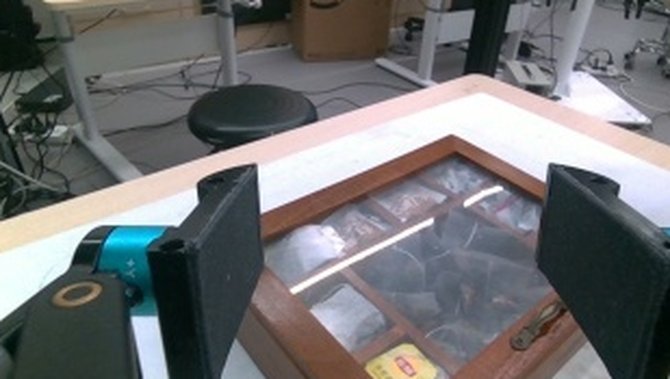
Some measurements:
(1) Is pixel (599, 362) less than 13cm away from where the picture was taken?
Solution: no
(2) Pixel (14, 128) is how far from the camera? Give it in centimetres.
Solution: 181.4cm
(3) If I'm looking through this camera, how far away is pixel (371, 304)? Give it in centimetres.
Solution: 28.5cm
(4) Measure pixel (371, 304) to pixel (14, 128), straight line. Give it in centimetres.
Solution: 198.2cm
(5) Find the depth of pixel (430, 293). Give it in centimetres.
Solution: 29.4cm
